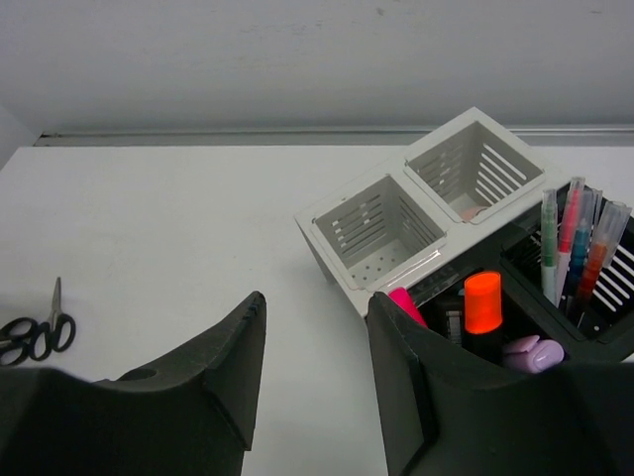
(1) In terms of distance to the camera, which is greater: the point at <516, 154> or the point at <106, 69>?
Solution: The point at <106, 69>.
(2) whats closer to the camera the point at <198, 40> or the point at <482, 223>
Solution: The point at <482, 223>.
(3) What is the depth value of the point at <448, 65>?
Solution: 471 millimetres.
(4) what depth is the point at <271, 437> at
Solution: 359 millimetres.
(5) What's the z-distance of the point at <363, 115> from the camera?
Solution: 563 millimetres.
(6) What distance is there between the point at <363, 115> and the point at <198, 40>?
Solution: 247 millimetres.
